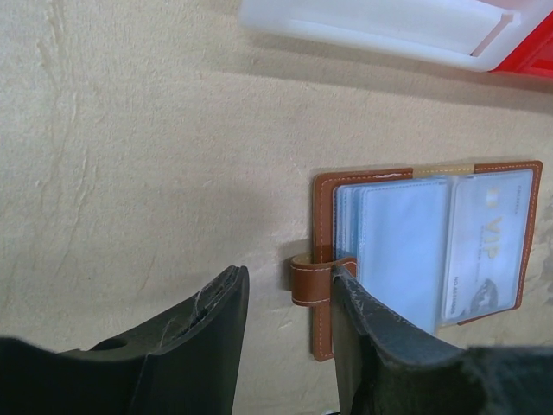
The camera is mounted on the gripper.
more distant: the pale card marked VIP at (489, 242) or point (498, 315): point (498, 315)
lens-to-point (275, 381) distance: 200mm
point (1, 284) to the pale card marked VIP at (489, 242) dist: 244mm
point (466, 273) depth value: 215mm
